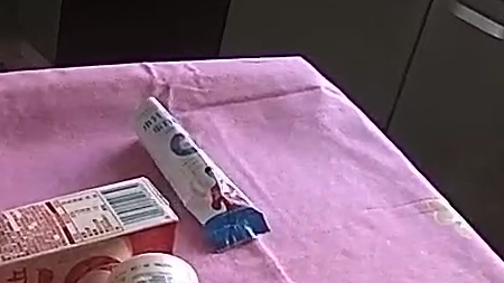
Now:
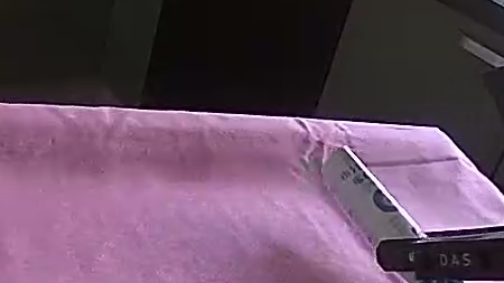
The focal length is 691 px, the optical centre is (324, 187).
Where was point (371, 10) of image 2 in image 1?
out of view
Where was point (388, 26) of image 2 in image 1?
out of view
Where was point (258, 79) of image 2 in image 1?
[163, 18]
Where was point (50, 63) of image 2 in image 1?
out of view
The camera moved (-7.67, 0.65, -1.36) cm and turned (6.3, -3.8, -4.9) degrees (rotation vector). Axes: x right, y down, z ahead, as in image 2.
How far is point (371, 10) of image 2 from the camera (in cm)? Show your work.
Same point in image 1: out of view, so can't triangulate
Depth by eye ≈ 121.4 cm
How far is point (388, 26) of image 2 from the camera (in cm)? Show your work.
Same point in image 1: out of view, so can't triangulate
Depth by eye ≈ 119.0 cm
